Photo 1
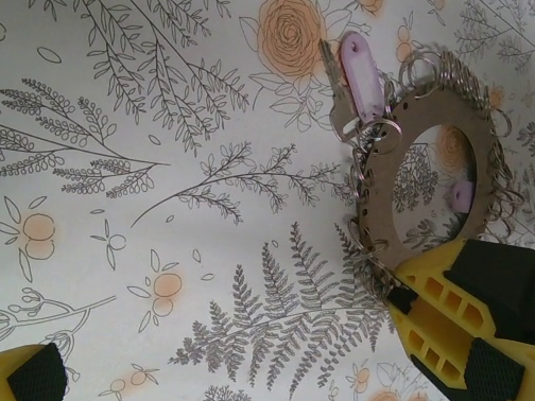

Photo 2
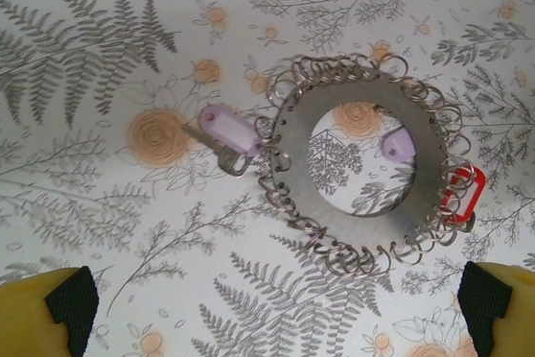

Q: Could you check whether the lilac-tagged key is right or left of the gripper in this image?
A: right
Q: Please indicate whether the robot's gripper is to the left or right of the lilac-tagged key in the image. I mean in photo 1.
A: left
